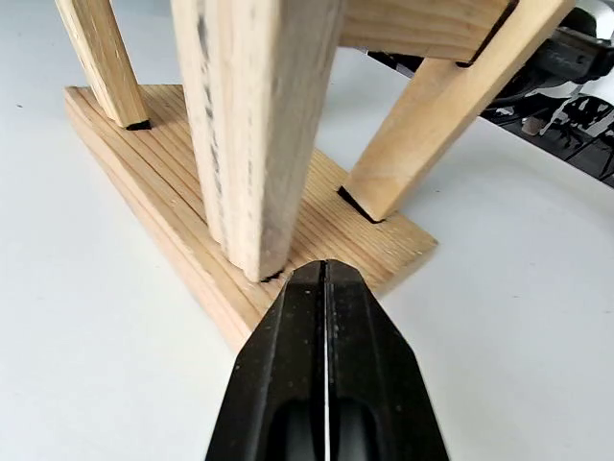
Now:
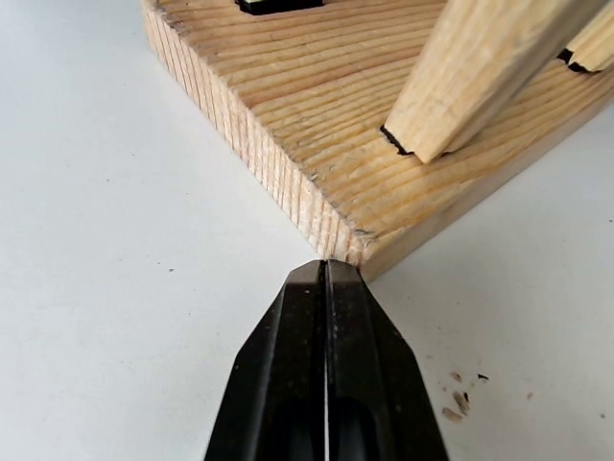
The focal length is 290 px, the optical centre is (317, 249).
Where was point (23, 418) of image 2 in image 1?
out of view
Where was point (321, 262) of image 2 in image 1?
on the gripper
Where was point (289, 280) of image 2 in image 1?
on the gripper
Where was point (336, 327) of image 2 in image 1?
on the gripper
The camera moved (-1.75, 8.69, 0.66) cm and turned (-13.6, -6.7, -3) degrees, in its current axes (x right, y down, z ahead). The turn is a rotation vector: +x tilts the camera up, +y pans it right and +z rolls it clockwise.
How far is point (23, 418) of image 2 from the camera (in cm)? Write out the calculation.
In image 1: out of view, so can't triangulate
Depth by eye: about 7.8 cm
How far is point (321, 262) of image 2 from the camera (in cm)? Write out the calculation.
In image 1: it moves with the camera, so can't triangulate
Depth by eye: about 9.3 cm
